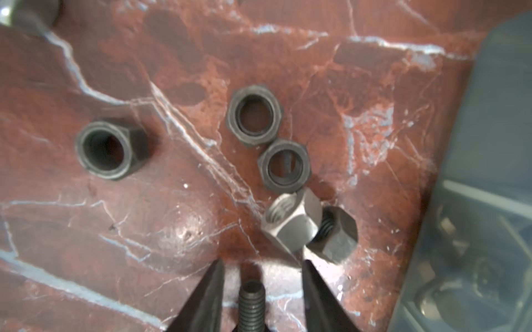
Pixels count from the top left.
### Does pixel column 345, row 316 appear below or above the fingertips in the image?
below

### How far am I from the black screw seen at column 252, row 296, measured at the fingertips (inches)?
around 0.4 inches

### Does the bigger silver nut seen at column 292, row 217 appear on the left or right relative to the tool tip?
right

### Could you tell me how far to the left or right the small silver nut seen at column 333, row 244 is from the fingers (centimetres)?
right: 2.8 centimetres

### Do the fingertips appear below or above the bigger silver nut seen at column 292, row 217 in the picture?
below

